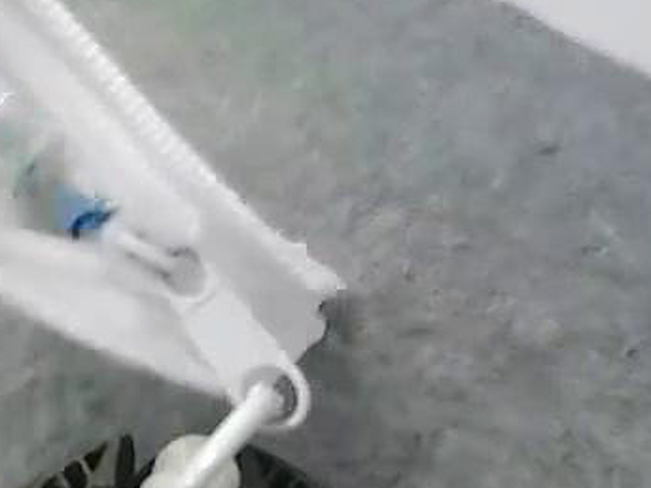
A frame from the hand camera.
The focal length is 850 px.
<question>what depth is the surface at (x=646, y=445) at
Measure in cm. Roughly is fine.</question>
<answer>Depth: 27 cm.</answer>
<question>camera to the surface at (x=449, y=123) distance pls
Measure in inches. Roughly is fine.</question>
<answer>14 in or so.</answer>
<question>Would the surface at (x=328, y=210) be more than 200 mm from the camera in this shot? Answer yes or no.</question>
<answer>yes</answer>
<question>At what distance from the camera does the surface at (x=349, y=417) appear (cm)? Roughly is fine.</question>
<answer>Close to 26 cm.</answer>
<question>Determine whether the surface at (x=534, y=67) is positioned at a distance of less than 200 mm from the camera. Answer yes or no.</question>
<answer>no</answer>
